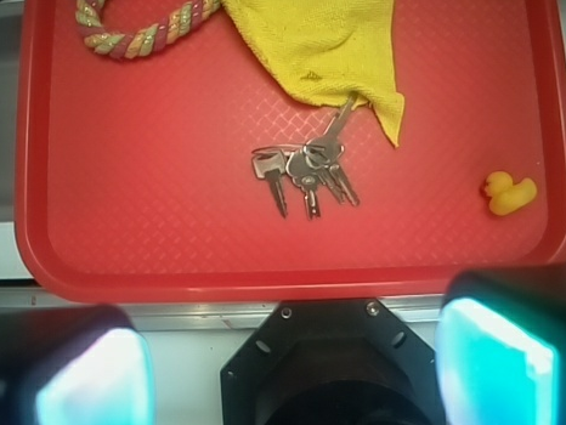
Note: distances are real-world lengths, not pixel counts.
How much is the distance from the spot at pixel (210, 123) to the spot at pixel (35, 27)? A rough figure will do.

about 0.15 m

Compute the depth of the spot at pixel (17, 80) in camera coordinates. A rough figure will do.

about 0.30 m

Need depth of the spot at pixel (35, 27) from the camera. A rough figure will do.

about 0.28 m

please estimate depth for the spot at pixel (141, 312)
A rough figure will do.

about 0.29 m

